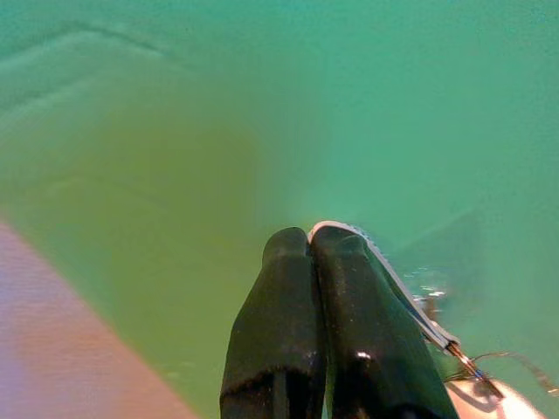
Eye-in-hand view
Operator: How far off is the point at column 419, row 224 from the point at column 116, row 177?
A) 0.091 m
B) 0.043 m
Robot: A) 0.091 m
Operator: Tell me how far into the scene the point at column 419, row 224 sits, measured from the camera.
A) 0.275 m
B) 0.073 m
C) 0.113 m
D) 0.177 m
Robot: C) 0.113 m
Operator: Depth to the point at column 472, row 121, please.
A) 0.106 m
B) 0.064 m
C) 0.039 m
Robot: A) 0.106 m
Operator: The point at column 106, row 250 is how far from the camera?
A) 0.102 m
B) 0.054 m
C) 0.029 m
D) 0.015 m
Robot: A) 0.102 m
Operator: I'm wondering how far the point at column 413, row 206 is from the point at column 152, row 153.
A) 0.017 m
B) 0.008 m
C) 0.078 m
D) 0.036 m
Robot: C) 0.078 m
